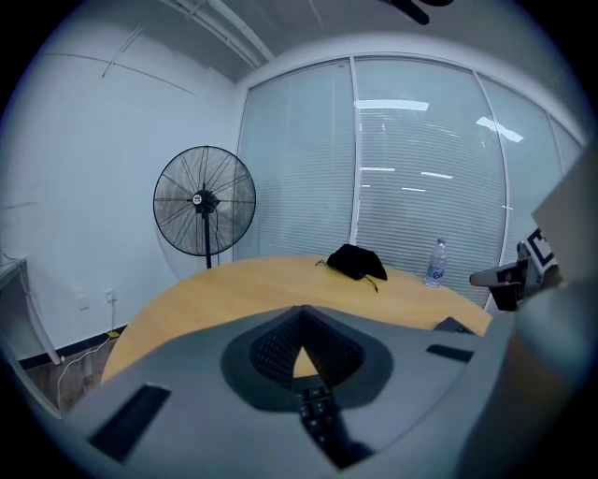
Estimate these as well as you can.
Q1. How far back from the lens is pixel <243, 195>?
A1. about 0.931 m

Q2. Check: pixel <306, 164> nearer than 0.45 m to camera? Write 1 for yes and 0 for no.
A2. 0

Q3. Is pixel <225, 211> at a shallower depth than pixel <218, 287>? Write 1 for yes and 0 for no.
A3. 0

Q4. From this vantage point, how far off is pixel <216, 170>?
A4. about 0.846 m

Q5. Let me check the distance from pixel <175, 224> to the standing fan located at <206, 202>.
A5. about 0.262 m

